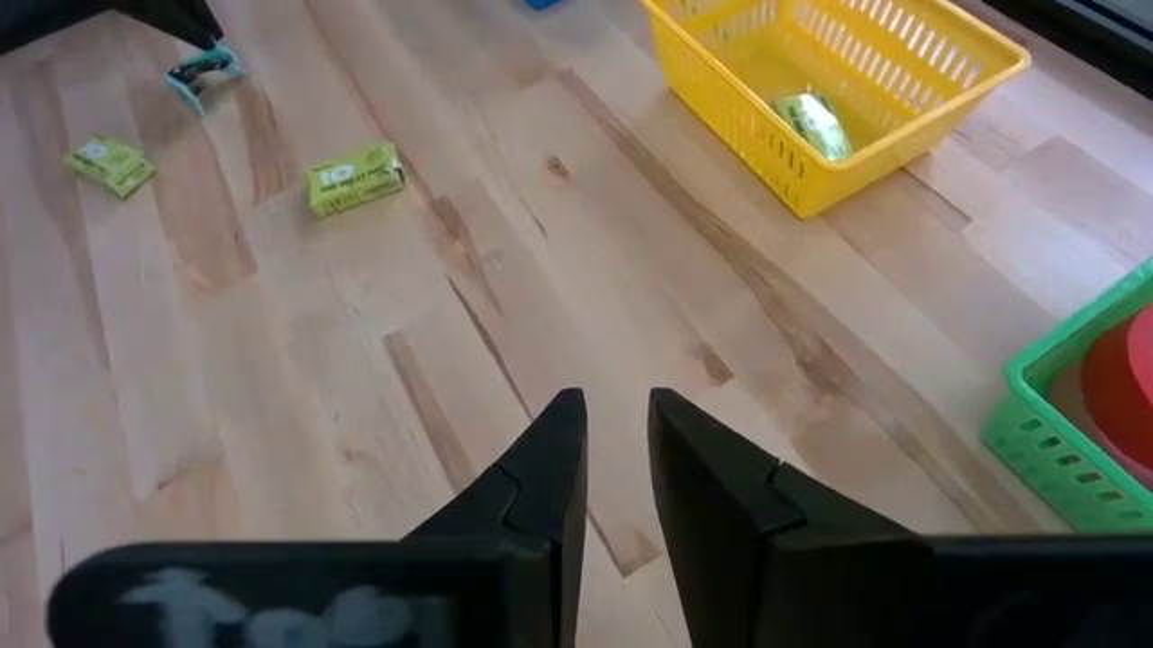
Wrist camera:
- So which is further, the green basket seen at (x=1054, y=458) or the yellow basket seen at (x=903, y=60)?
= yellow basket
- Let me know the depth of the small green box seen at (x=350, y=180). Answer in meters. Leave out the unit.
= 0.33
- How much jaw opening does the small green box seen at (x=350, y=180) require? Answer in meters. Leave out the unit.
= 0.03
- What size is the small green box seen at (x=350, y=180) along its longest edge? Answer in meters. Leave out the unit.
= 0.05
